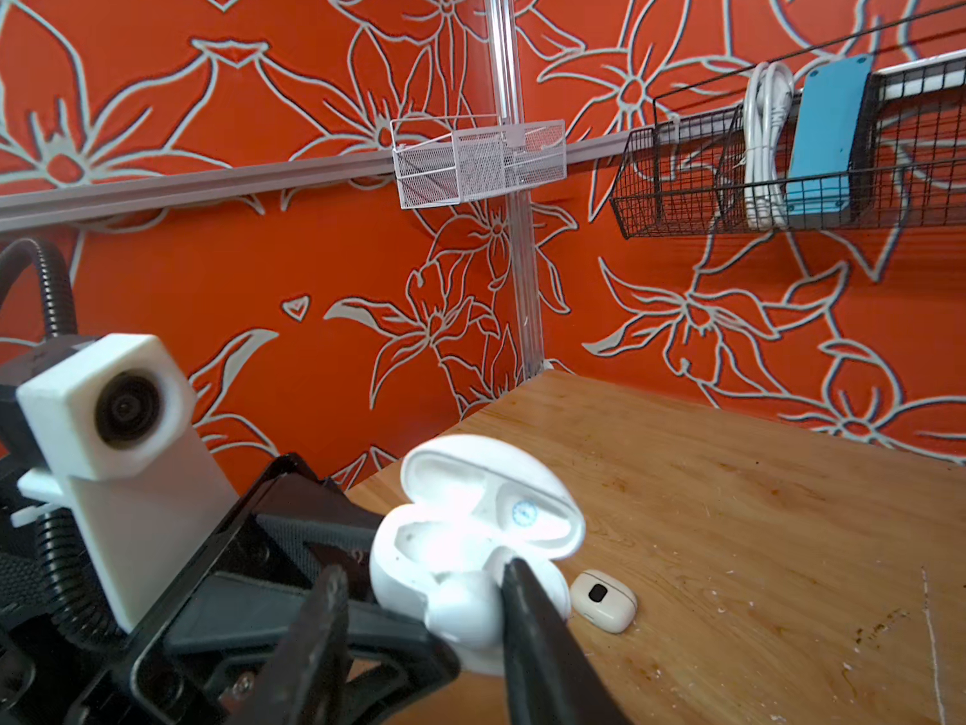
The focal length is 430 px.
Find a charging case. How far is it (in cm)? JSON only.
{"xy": [493, 509], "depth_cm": 11.0}
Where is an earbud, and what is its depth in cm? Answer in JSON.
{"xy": [463, 619], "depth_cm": 9.5}
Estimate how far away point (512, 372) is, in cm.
94.4
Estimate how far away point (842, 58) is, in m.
0.477
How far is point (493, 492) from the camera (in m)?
0.110
